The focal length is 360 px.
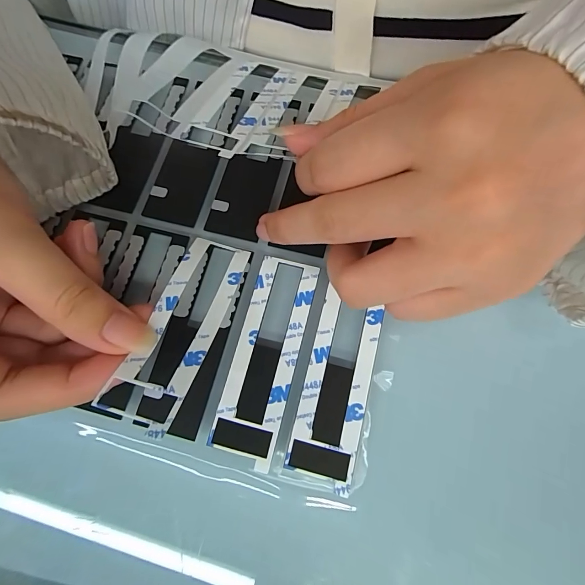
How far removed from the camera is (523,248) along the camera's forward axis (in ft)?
0.35

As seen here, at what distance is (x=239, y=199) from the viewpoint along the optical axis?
0.18 metres

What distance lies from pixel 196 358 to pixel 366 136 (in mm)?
98

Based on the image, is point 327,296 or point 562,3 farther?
point 327,296

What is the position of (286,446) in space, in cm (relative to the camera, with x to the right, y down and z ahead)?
(-0.3, 6.3, 14.6)

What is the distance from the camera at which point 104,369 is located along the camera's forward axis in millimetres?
130

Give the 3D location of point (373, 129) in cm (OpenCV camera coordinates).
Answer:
(2.4, -4.9, 10.7)

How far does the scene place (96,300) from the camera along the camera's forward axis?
127 mm

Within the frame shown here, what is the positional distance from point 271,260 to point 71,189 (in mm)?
107

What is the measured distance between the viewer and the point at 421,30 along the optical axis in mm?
178

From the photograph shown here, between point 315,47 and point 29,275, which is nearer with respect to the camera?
point 29,275

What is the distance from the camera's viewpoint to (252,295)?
0.542 feet

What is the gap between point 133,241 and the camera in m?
0.17

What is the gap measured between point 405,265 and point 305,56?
15.9 cm

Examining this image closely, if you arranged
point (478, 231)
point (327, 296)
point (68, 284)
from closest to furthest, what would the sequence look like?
point (478, 231) < point (68, 284) < point (327, 296)

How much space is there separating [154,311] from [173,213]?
5.8 cm

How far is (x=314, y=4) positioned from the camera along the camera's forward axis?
0.591 feet

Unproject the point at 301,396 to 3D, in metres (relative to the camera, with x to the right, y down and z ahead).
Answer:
(0.004, 0.044, 0.152)

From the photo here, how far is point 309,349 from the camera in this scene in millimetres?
158

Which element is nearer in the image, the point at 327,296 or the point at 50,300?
the point at 50,300

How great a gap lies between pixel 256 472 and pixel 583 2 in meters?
0.19

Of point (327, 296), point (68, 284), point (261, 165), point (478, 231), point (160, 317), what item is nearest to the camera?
point (478, 231)

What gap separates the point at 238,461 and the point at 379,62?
0.21 m
